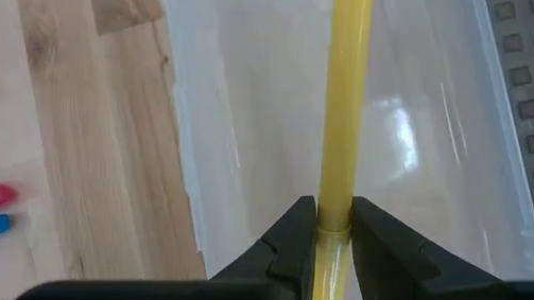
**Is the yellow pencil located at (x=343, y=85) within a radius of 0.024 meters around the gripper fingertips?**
No.

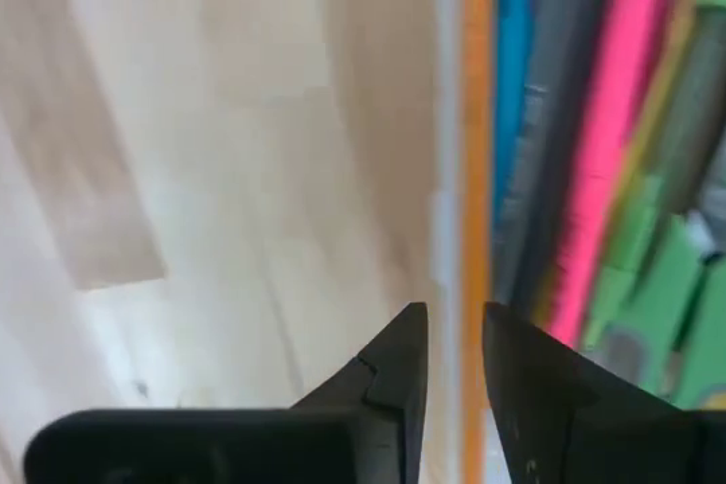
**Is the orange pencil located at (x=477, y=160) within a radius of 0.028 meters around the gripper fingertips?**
No.

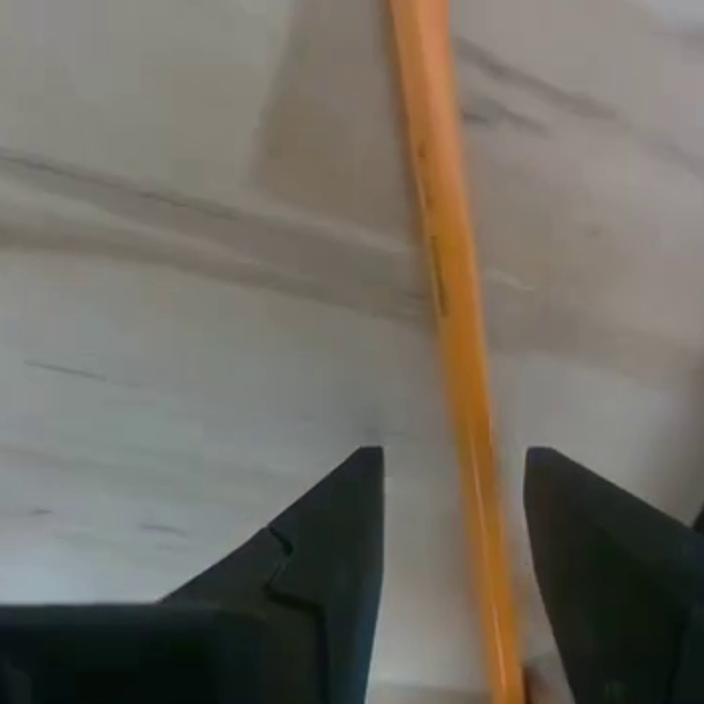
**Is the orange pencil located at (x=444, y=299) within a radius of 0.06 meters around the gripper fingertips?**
Yes.

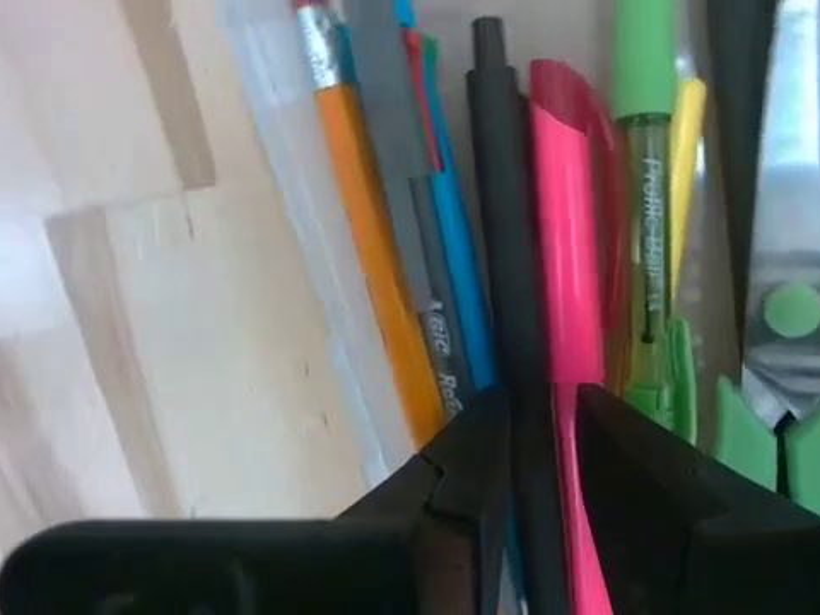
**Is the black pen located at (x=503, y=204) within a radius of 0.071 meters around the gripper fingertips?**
Yes.

